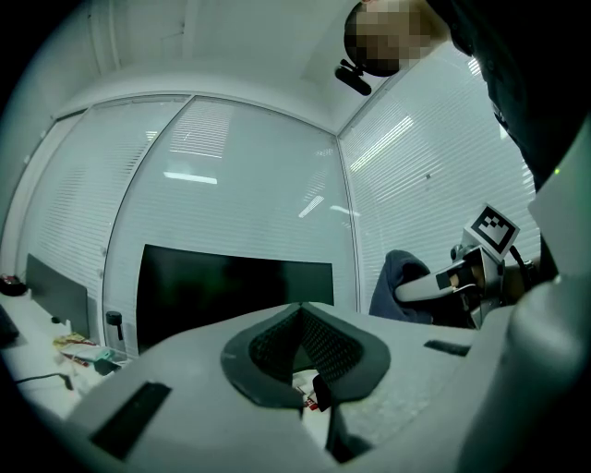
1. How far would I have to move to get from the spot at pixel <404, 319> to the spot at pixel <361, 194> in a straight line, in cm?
About 90.8 cm apart.
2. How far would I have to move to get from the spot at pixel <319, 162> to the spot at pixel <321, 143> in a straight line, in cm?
About 25.2 cm apart.
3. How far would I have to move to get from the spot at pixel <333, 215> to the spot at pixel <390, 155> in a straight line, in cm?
About 53.1 cm apart.
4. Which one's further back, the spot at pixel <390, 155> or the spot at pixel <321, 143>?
The spot at pixel <321, 143> sits farther back.
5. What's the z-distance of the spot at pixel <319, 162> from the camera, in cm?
95.3 cm from the camera.
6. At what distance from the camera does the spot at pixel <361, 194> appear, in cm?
It's 88.5 cm away.
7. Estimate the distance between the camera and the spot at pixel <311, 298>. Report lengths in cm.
It's 46.8 cm away.
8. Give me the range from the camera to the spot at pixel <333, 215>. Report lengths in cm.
The depth is 87.0 cm.
